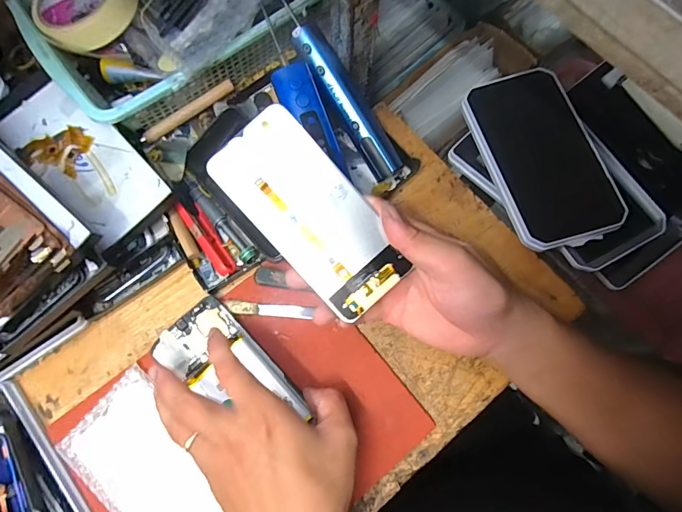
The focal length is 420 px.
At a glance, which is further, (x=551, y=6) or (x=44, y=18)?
(x=44, y=18)

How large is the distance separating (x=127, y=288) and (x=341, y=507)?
25.9 centimetres

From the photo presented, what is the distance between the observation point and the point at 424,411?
35.3 centimetres

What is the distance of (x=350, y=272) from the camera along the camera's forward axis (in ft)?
1.01

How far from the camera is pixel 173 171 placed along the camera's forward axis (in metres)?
0.40

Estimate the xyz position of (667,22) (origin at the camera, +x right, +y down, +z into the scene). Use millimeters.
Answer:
(149, -106, 190)

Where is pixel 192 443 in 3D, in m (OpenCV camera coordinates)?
(-0.104, 0.131, 0.293)

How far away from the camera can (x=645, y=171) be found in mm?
396

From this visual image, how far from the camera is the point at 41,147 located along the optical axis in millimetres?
369

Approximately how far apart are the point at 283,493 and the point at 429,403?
146mm

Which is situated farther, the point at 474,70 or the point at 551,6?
the point at 474,70

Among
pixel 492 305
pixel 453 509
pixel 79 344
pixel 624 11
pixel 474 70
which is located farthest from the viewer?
pixel 474 70

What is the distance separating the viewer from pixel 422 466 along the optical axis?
1.124 feet

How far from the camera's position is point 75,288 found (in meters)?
0.32

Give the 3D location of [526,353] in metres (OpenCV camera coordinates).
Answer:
(0.135, 0.071, 0.303)

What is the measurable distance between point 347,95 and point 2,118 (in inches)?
11.95

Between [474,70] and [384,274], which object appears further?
[474,70]

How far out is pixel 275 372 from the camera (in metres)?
0.35

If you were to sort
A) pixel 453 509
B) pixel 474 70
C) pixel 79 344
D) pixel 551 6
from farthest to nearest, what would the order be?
pixel 474 70 → pixel 79 344 → pixel 453 509 → pixel 551 6

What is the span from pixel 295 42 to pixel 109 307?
292 mm

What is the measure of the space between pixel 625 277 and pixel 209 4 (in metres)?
0.45

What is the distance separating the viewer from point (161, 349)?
356mm

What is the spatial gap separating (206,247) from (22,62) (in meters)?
0.26
